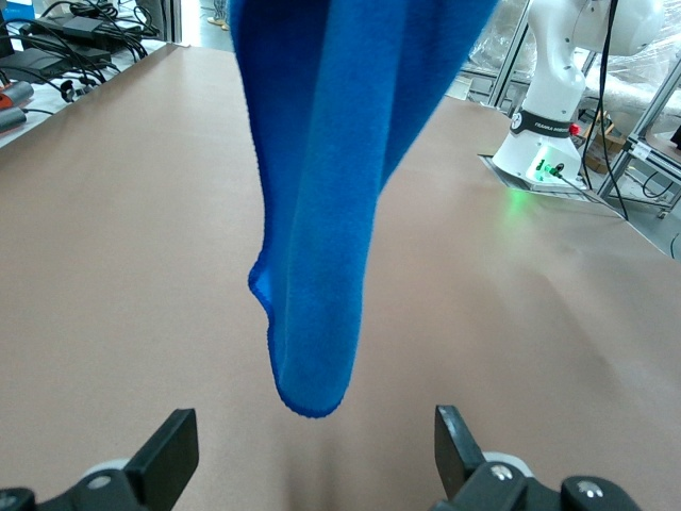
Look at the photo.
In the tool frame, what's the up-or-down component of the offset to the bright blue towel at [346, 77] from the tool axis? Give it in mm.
128 up
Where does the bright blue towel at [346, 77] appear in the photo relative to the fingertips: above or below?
above
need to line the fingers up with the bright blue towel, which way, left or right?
right
